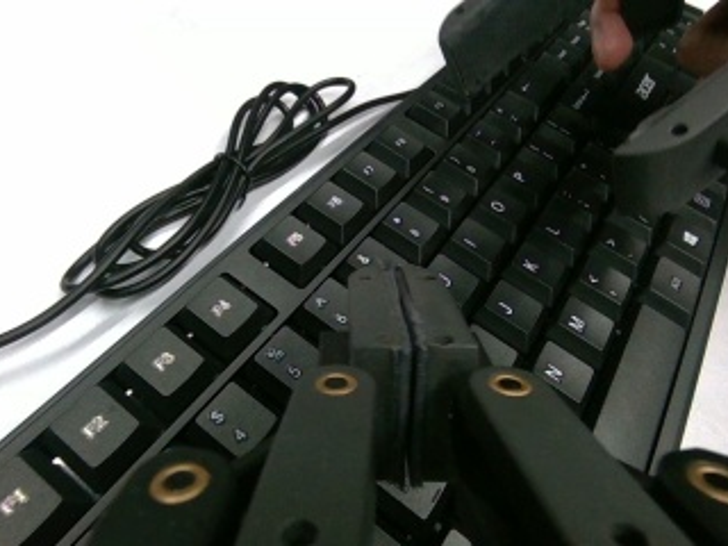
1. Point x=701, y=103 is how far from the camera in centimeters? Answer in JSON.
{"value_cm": 10.2}
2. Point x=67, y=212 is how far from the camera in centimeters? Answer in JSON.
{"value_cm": 15.9}
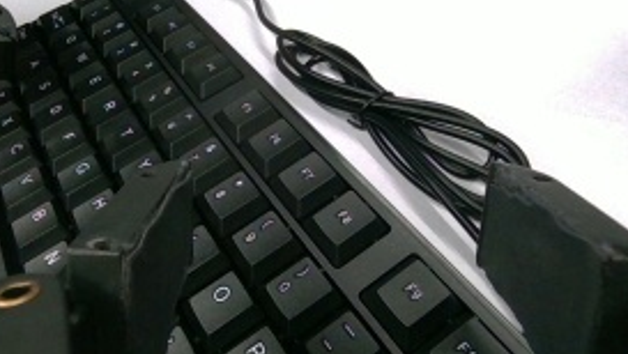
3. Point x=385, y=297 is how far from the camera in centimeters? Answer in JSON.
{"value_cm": 12.6}
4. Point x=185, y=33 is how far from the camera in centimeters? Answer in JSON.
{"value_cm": 20.7}
